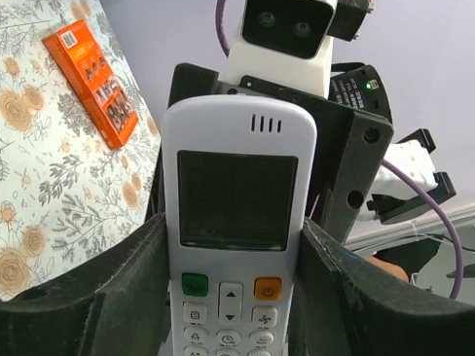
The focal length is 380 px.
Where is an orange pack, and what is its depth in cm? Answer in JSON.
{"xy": [74, 49], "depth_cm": 51.2}
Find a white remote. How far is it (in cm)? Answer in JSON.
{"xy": [238, 151], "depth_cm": 11.3}
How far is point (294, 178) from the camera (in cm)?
11.6
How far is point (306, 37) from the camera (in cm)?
19.2
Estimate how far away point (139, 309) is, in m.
0.090
